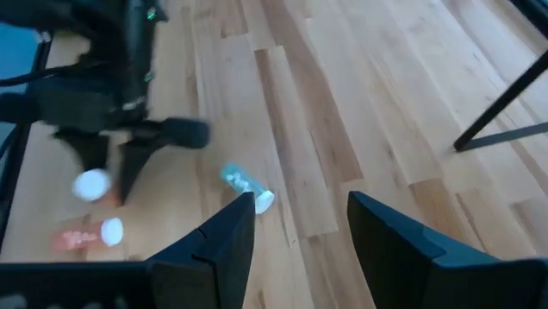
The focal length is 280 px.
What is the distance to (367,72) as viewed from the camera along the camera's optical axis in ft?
1.257

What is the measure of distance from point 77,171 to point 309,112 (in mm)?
295

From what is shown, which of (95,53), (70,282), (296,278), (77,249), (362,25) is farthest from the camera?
(362,25)

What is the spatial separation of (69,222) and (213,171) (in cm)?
16.8

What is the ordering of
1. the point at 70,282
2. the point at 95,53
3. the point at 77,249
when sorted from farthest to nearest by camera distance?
1. the point at 77,249
2. the point at 95,53
3. the point at 70,282

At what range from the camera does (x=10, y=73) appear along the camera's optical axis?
0.427 m

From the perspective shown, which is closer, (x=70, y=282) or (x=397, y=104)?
(x=70, y=282)

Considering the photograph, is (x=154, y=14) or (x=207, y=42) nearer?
(x=154, y=14)

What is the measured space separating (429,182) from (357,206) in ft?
0.841

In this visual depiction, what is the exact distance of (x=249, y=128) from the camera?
1.160ft

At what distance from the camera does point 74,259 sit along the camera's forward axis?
0.961 ft

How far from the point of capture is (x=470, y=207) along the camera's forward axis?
289 mm

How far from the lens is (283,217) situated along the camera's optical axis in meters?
0.298

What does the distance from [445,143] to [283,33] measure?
0.276 m

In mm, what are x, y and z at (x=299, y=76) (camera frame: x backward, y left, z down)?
(-387, -36, -108)

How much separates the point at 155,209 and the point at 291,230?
0.503 feet

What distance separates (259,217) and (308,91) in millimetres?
182

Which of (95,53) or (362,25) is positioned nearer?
(95,53)

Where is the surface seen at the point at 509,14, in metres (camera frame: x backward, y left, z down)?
(-0.416, -0.360, -0.214)

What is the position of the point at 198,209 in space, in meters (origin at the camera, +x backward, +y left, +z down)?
(-0.309, 0.083, 0.060)

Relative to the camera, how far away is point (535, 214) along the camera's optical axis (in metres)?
0.281

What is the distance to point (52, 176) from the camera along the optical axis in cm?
34.1

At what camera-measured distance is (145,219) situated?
12.12 inches
